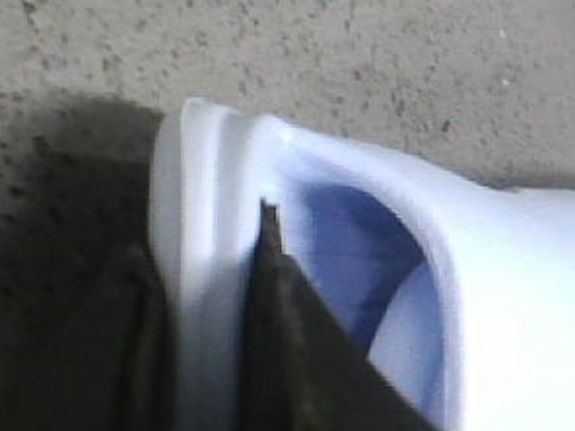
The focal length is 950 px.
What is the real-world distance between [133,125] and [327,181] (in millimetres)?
35

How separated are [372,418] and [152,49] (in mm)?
104

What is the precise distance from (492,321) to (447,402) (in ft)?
0.052

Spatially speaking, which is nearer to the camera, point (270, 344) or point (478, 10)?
point (270, 344)

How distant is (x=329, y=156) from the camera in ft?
0.524

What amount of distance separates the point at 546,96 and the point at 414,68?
102 mm

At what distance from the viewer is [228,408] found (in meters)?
0.116

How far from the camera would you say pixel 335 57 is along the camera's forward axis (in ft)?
0.740

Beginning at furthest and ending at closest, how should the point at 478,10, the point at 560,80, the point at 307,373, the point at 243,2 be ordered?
the point at 560,80
the point at 478,10
the point at 243,2
the point at 307,373

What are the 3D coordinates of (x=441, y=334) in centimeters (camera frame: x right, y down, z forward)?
(2.6, 2.0, 16.8)

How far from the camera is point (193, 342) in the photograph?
11.6cm

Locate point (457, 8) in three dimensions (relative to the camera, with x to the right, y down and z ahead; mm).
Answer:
(52, -64, 293)

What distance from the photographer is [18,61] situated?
5.68 inches

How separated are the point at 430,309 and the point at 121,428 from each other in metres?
0.103

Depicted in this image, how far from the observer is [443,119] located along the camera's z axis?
0.272 m

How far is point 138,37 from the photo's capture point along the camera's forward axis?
6.62 inches

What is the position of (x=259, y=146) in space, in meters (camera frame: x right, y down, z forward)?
(-0.004, -0.010, 0.136)

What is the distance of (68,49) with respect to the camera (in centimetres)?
15.4

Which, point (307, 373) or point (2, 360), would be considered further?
point (2, 360)

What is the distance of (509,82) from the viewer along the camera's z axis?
318 millimetres

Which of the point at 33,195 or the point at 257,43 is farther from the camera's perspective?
the point at 257,43

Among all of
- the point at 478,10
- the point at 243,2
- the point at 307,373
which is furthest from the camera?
the point at 478,10

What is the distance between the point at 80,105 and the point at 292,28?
0.236 feet
